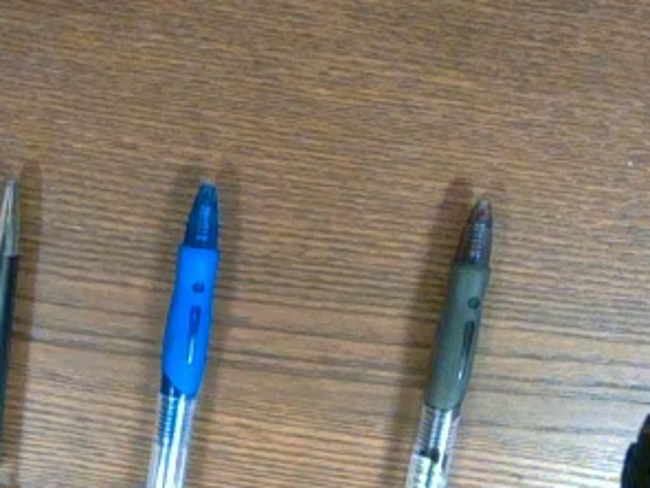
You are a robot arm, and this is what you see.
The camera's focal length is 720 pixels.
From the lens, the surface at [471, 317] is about 19.4 cm away.
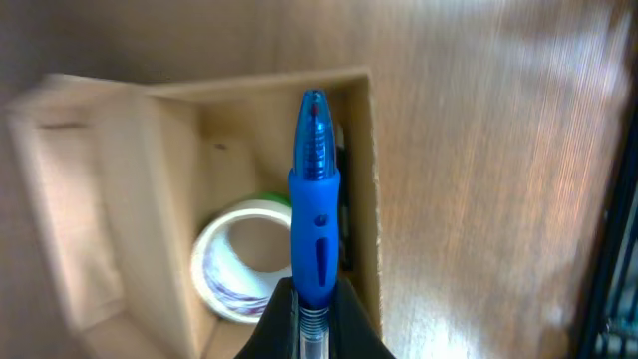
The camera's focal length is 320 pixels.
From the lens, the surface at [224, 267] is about 28.8 cm away.
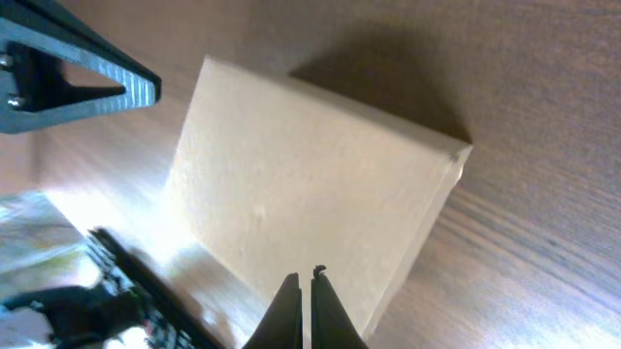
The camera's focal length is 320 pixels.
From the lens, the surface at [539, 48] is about 21.2 cm away.
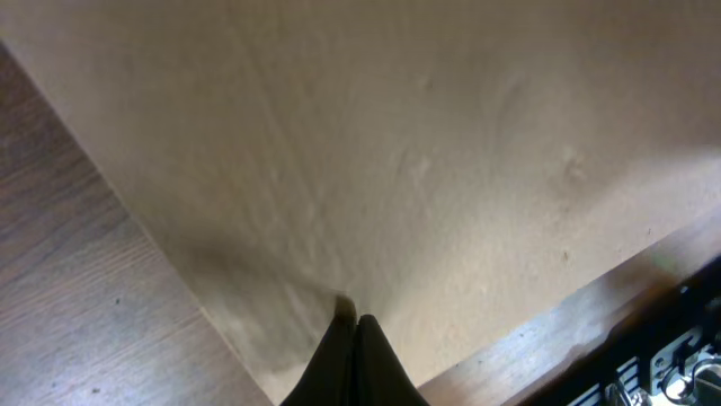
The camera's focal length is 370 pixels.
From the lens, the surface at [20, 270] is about 15.4 cm away.
